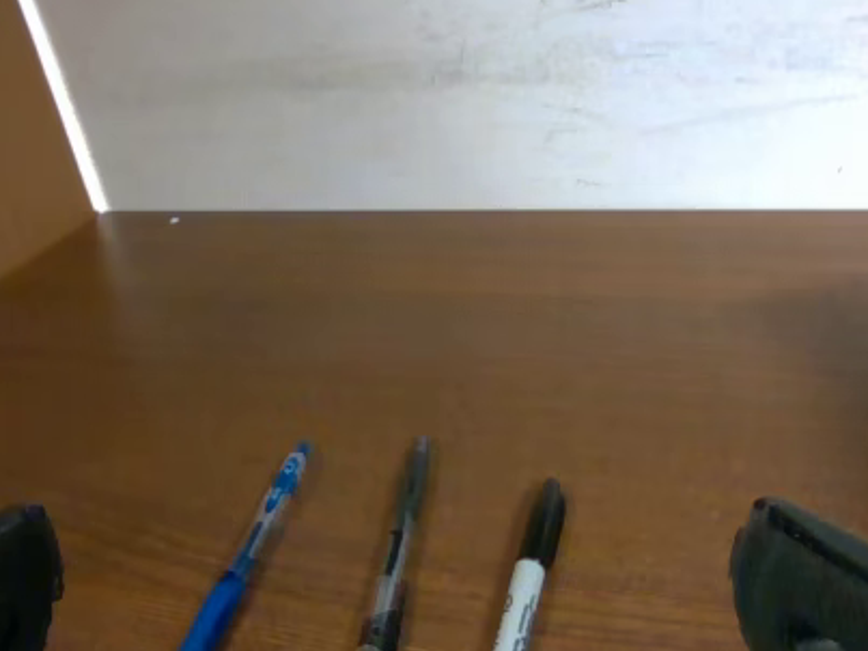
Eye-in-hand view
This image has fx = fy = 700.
If you cropped inward from the left edge of this photo, which would be cut off first, the black-capped white marker near x=546, y=516 or the dark pen near x=378, y=643?
=> The dark pen.
Coming at the black-capped white marker near x=546, y=516 from the side opposite the gripper: is that from the right or left in the image?
=> Right.
Using the usual image convention with the origin at the top-left corner, which has a greater row index: the black-capped white marker near x=546, y=516 or the dark pen near x=378, y=643?
=> The dark pen.
From the camera's perspective, is 'to the right of the dark pen near x=378, y=643' a wrong description of where the blue pen near x=220, y=604 is?
=> Yes.
Is the blue pen near x=220, y=604 closer to the image's right edge than to its left edge?
=> No.
